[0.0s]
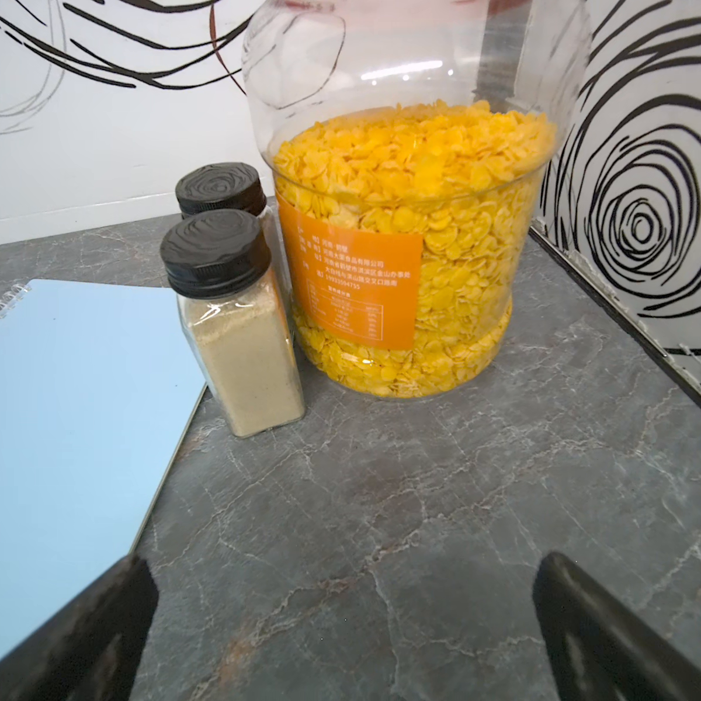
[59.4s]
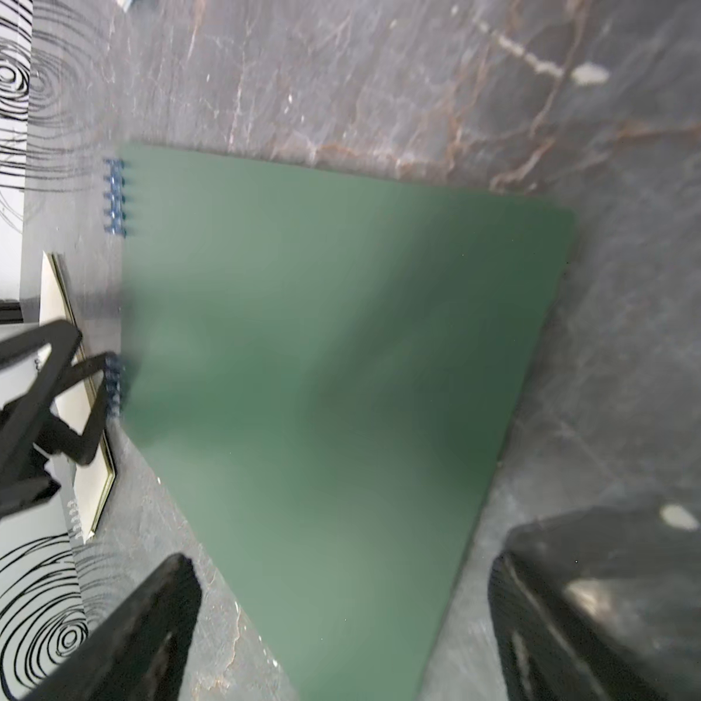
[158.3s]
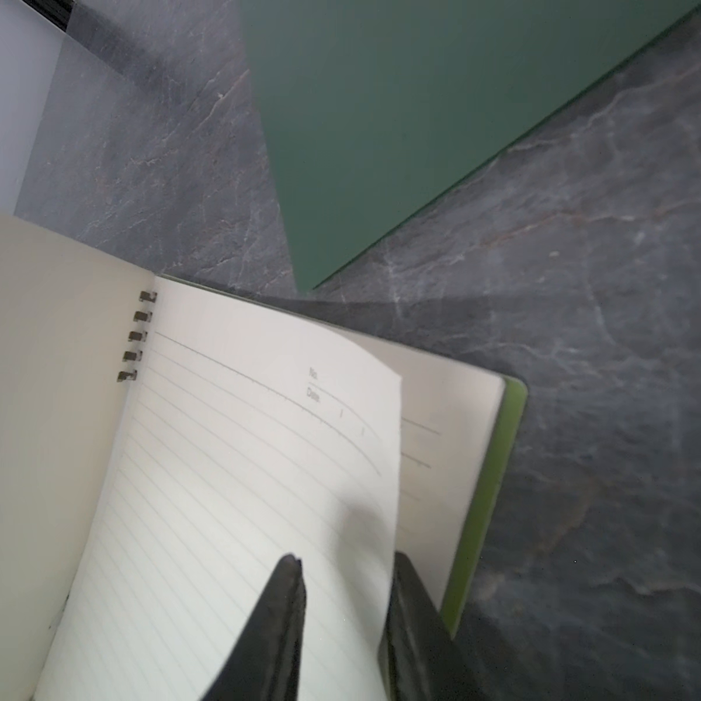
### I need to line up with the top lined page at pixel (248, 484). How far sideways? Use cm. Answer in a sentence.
The sideways correction needed to align the end effector with the top lined page at pixel (248, 484) is 3.4 centimeters to the left.

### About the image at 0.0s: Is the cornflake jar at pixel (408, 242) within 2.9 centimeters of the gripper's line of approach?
no

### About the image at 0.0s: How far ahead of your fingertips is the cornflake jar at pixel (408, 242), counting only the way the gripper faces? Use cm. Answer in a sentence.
Projected onto the approach axis, the distance from the fingertips to the cornflake jar at pixel (408, 242) comes to 9.2 centimeters.

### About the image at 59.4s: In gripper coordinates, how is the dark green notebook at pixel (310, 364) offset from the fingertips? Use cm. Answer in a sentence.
For the jaws to reach the dark green notebook at pixel (310, 364), they need to travel 1.3 centimeters to the left, 2.2 centimeters up and 5.9 centimeters forward.

